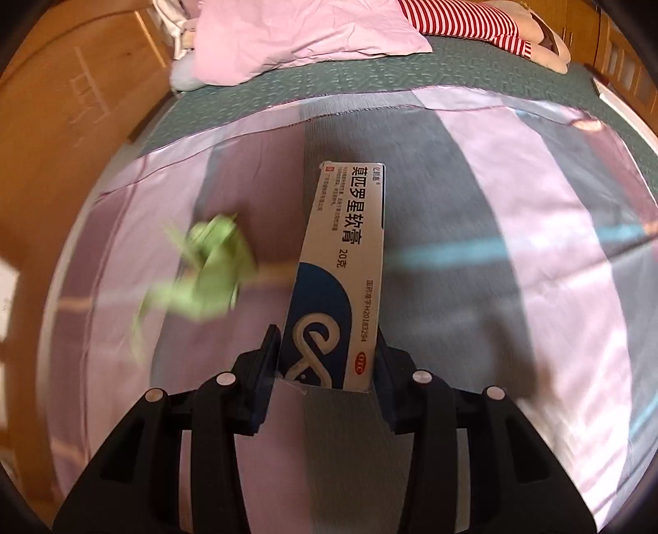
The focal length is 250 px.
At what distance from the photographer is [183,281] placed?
0.600 ft

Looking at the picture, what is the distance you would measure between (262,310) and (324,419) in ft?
0.261

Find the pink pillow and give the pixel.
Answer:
(296, 37)

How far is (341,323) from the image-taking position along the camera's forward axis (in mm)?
101

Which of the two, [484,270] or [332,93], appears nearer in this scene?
[484,270]

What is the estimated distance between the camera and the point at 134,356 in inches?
6.34

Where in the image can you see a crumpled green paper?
(205, 279)

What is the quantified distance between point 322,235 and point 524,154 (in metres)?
0.241

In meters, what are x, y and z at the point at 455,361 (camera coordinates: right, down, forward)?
(0.076, 0.055, 0.127)

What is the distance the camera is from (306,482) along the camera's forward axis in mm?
109

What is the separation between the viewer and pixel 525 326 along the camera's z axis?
0.407ft

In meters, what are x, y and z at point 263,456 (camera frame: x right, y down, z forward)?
(-0.038, 0.116, 0.119)

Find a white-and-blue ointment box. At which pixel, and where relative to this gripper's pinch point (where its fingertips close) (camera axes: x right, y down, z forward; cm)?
(341, 267), offset (0.6, -3.6, -1.8)

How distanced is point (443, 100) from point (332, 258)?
28.3cm

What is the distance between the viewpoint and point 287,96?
0.998ft

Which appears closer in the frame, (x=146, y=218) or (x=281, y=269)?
(x=281, y=269)

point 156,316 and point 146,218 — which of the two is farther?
point 146,218

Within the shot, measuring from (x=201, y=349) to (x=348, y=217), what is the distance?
132 millimetres

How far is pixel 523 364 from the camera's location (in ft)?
0.376

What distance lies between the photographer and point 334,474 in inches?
4.30
